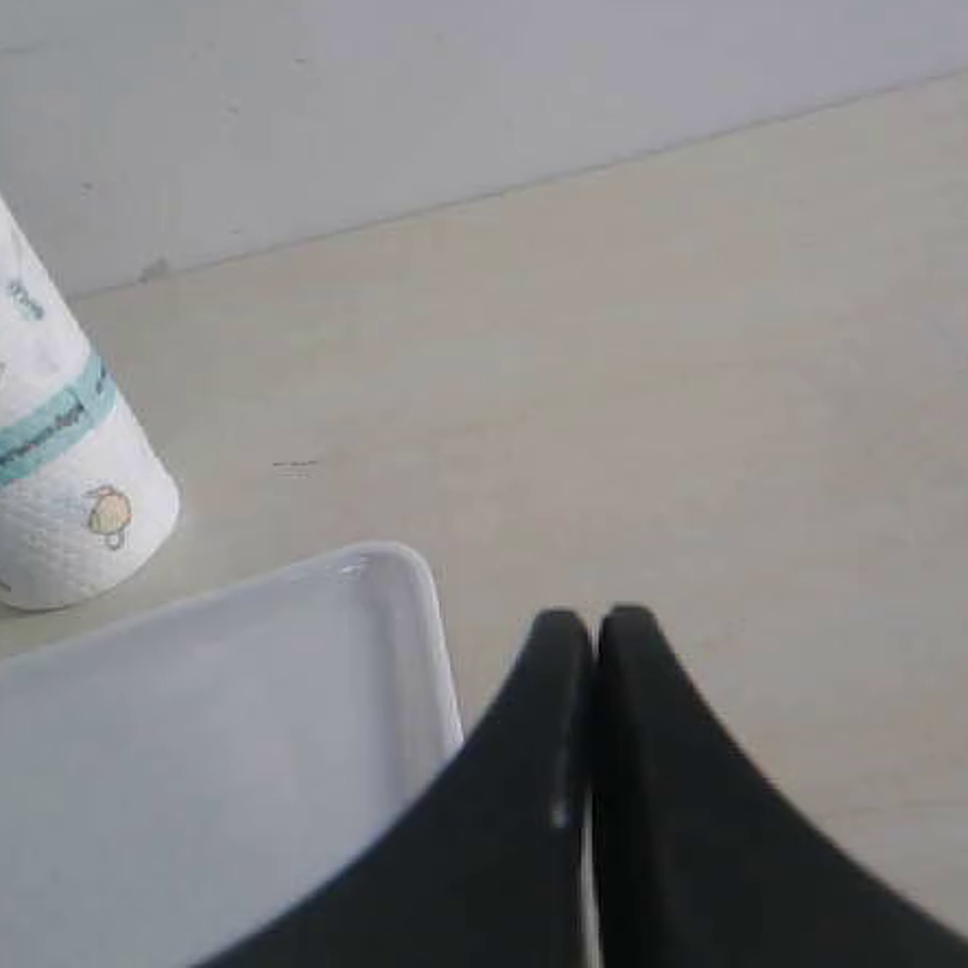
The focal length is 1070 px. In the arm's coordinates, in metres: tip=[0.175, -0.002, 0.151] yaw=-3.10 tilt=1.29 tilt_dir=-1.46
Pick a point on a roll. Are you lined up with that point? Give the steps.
Roll: at (5, 387)
Going straight down, the gripper lands: below the picture
Gap right in the picture ~ -0.232 m
Gap up in the picture ~ 0.232 m
Picture right, in the arm's axes = (cos(yaw), sin(yaw)) = (cos(-3.10), sin(-3.10)) = (-0.999, -0.042)
Picture up, in the arm's axes = (-sin(yaw), cos(yaw)) = (0.042, -0.999)
Move = gap right * picture right + gap up * picture up = -0.232 * (-0.999, -0.042) + 0.232 * (0.042, -0.999) = (0.242, -0.222) m
Target = tip + move = (0.175, -0.002) + (0.242, -0.222) = (0.417, -0.224) m
Distance to move = sqrt(0.242**2 + (-0.222)**2) = 0.328 m
Lined up (within 0.02 m)? 0.328 >= 0.02, so no
